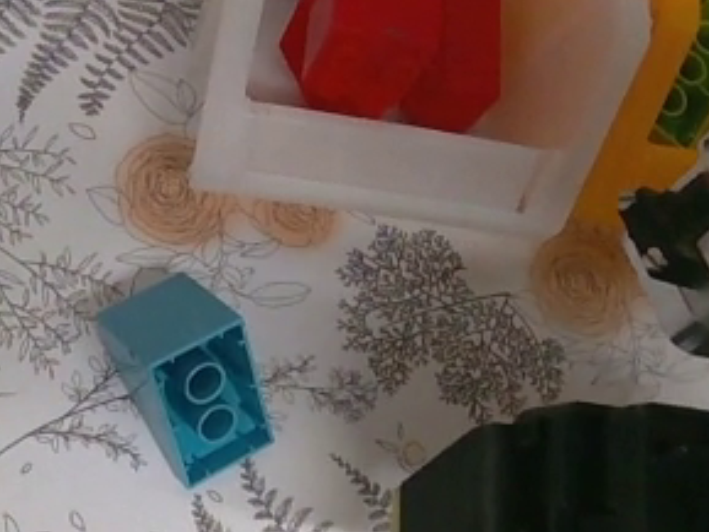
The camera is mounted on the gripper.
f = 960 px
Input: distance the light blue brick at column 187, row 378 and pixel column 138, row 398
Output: about 2.5 centimeters
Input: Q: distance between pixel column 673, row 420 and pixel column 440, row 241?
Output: about 14.4 centimeters
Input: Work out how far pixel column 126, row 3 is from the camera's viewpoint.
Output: about 33.4 centimeters
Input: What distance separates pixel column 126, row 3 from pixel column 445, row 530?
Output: about 21.0 centimeters
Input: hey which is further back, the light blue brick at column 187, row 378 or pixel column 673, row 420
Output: the light blue brick at column 187, row 378
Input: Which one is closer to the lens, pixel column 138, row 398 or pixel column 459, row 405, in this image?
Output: pixel column 138, row 398
